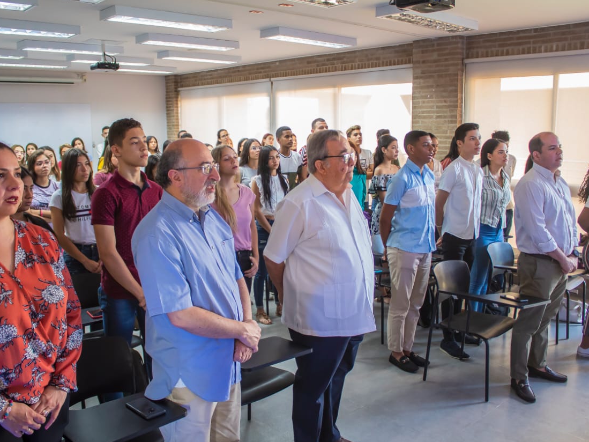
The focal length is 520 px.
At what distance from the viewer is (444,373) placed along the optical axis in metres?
3.72

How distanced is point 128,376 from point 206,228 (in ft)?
2.70

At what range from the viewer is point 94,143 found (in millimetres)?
13088

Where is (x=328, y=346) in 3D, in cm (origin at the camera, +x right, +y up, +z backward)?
(16, -57, -236)

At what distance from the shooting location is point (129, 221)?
258cm

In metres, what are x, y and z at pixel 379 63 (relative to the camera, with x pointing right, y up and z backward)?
(1.43, 2.64, -8.73)

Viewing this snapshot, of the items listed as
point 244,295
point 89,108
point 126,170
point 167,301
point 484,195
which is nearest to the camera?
point 167,301

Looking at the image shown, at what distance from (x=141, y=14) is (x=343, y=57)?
449 centimetres

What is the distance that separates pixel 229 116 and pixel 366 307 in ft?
33.5

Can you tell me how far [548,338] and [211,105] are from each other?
1029 centimetres

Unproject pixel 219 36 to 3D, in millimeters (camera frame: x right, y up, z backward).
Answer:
(-1131, 2772, -7780)

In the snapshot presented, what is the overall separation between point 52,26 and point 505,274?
6079mm

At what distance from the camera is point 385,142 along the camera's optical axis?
17.6 ft

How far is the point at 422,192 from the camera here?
362 centimetres

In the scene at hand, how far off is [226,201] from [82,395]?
1.76 meters

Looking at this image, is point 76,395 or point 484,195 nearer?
point 76,395

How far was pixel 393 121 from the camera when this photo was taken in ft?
28.9

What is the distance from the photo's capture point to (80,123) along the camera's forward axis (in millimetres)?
12839

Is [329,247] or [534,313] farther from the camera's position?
[534,313]

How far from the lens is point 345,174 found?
246 centimetres

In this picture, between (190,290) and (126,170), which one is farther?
(126,170)

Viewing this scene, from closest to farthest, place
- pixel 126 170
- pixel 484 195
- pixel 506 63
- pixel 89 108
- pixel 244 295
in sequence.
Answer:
pixel 244 295
pixel 126 170
pixel 484 195
pixel 506 63
pixel 89 108

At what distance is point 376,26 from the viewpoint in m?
6.88
